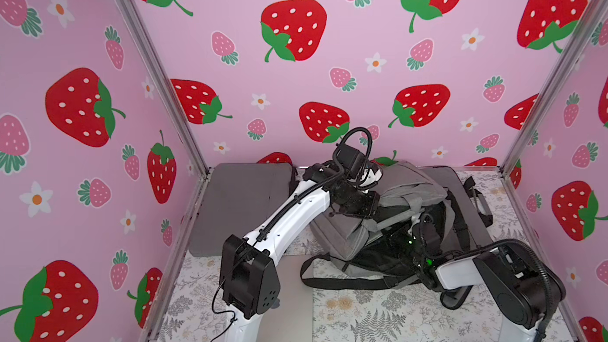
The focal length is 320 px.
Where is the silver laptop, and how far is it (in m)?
(286, 336), 0.868 m
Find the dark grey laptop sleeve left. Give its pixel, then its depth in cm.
(237, 196), 120.1 cm
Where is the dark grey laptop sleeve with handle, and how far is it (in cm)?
(464, 226), 94.7 cm
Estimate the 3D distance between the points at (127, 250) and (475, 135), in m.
1.168
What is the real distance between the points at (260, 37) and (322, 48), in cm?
17.6
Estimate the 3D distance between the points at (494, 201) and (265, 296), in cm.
93.3
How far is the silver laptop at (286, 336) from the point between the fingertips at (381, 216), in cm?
42.0
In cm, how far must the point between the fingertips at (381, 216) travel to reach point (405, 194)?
8.5
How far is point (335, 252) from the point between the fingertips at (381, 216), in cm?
16.2
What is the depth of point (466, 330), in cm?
85.7
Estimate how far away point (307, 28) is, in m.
0.881
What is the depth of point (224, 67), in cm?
95.5
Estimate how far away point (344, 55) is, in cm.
94.3
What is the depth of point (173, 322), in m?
0.872
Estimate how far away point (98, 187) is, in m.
0.734
